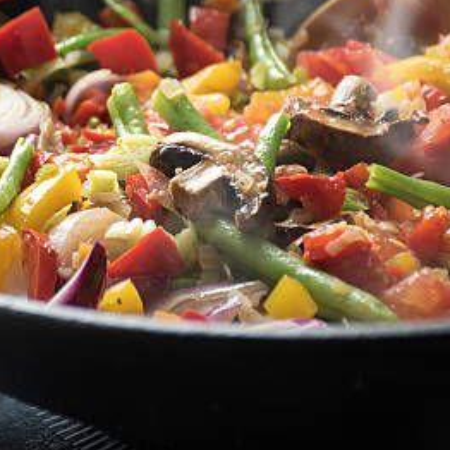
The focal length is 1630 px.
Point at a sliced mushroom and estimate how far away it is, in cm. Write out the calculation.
Position in the image: (349, 127)
Endpoints: (291, 124), (426, 121)
Span in the image = sqrt((426 - 291)^2 + (124 - 121)^2) = 135 px
Real span: about 3.9 cm
Depth = focal length * real span / span in the image = 1630 * 3.9 / 135 = 47.1 cm
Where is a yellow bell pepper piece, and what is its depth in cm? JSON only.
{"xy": [440, 78], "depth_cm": 50.9}
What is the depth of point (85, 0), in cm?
58.2
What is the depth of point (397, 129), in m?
0.468
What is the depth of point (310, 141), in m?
0.473
